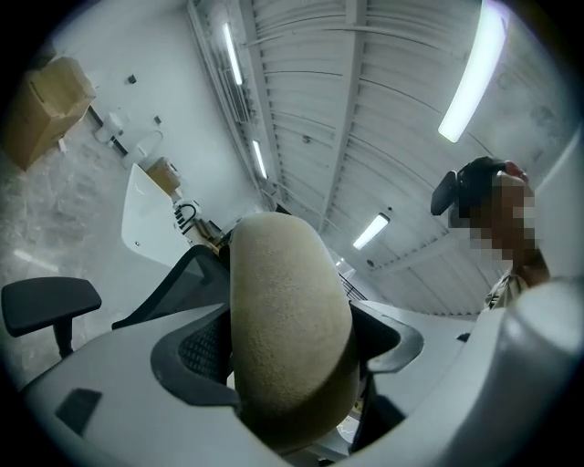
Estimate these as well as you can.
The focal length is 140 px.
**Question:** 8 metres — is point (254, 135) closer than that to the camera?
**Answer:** Yes

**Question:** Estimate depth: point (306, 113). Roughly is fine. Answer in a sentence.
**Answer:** Point (306, 113) sits about 1.7 metres away.

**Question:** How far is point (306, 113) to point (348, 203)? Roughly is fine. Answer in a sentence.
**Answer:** I get 1.8 metres.

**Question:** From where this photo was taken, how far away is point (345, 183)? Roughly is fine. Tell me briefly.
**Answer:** Depth: 2.2 metres.

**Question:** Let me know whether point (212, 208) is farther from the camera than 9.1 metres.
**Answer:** No

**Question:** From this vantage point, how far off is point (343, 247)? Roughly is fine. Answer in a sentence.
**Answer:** I'd say 3.8 metres.

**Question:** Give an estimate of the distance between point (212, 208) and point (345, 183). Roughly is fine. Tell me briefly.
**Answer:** roughly 4.4 metres

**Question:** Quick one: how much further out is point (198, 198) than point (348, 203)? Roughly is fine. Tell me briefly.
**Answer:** About 1.3 metres.

